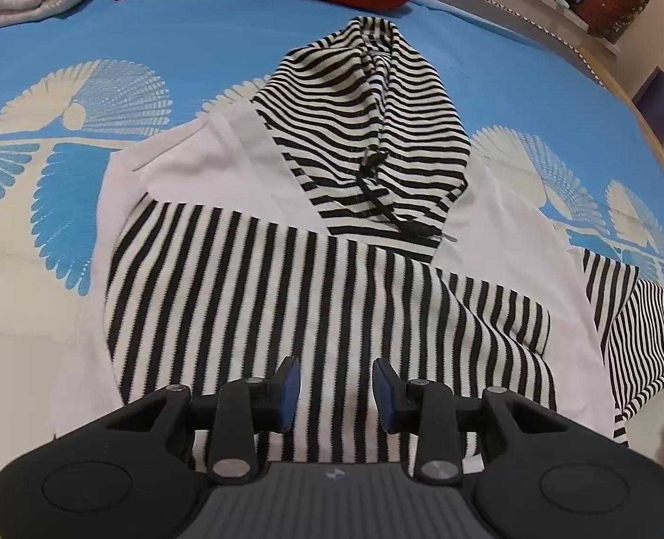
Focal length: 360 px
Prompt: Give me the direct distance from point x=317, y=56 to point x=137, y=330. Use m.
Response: 0.35 m.

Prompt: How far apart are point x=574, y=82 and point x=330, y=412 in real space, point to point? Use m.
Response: 0.99 m.

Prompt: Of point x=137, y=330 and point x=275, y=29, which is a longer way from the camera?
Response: Point x=275, y=29.

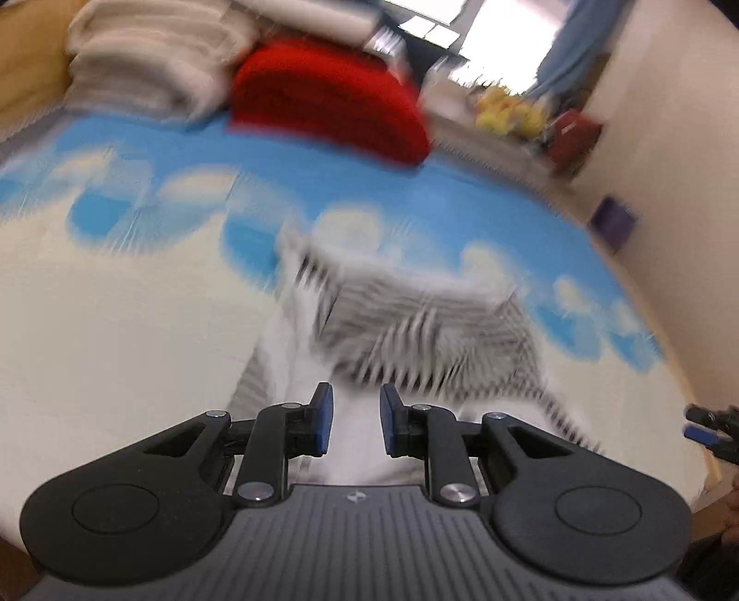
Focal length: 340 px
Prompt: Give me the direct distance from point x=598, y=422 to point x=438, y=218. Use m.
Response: 0.57 m.

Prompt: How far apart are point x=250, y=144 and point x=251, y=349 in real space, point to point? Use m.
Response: 0.60 m.

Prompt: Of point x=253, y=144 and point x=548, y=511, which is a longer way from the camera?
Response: Point x=253, y=144.

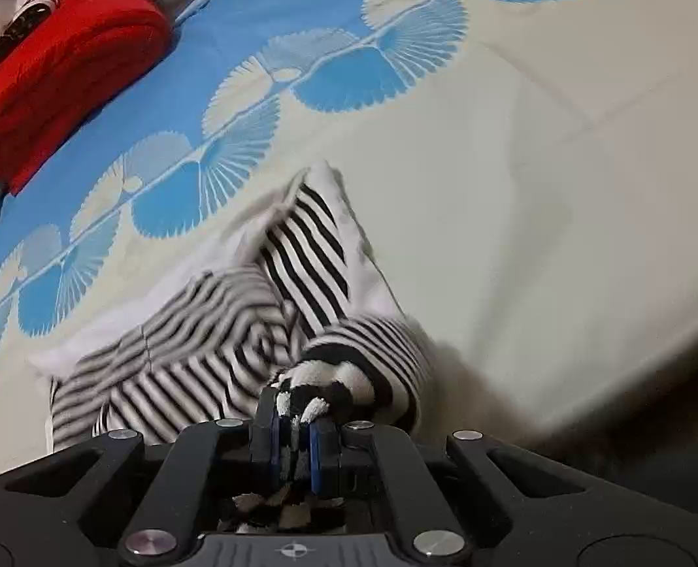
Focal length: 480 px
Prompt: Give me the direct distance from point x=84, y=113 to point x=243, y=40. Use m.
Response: 0.46 m.

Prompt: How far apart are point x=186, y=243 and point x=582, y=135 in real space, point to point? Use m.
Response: 0.46 m.

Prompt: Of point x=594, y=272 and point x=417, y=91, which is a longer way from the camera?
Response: Point x=417, y=91.

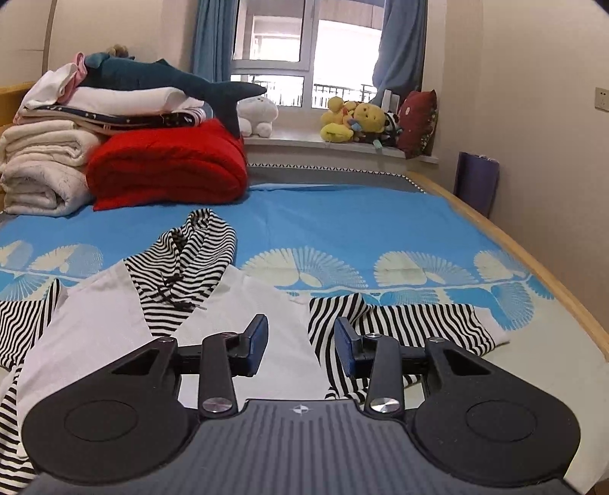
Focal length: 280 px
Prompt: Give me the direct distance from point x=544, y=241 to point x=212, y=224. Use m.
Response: 1.23 m.

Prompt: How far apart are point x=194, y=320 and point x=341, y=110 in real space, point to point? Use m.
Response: 1.37 m.

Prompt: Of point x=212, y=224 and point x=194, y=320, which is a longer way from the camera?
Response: Point x=212, y=224.

